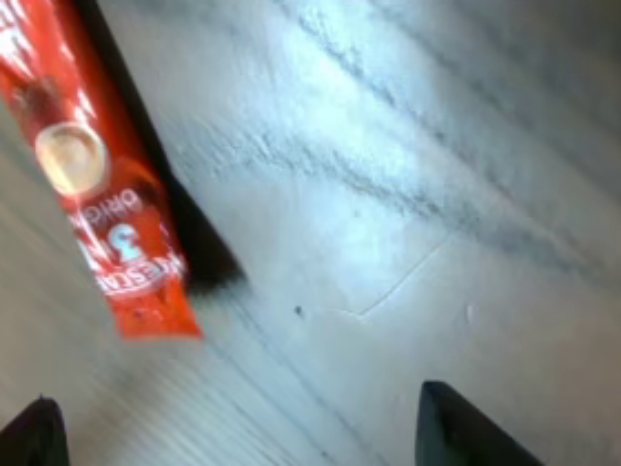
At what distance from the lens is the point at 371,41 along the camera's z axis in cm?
12.9

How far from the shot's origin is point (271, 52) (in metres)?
0.138

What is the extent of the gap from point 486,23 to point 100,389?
0.158m

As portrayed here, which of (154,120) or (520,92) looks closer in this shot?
(520,92)

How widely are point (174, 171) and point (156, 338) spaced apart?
5.4cm

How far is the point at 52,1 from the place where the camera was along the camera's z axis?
0.473ft

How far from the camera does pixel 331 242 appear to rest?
15.5cm

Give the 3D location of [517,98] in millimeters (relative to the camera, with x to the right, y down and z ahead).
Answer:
(34, -23, 124)

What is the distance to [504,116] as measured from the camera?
0.416 ft

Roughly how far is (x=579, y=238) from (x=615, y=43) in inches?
1.37

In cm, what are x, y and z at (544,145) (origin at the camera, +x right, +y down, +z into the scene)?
(3.9, -1.5, 12.7)

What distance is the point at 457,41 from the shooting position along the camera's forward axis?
0.405 ft

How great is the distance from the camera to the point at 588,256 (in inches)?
5.25

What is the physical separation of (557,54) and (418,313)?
0.060 m

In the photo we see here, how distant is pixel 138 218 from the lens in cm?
16.1

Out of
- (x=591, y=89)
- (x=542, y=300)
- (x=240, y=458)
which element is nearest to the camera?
(x=591, y=89)

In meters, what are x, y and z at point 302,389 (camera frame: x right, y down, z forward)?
(-0.003, 0.038, 0.180)

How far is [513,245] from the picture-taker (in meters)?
0.138

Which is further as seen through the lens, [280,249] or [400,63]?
[280,249]

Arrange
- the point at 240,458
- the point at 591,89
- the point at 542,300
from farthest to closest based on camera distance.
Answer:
the point at 240,458
the point at 542,300
the point at 591,89

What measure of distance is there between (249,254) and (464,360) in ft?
0.168

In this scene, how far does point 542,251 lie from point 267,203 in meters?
0.056

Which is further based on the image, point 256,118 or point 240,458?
point 240,458
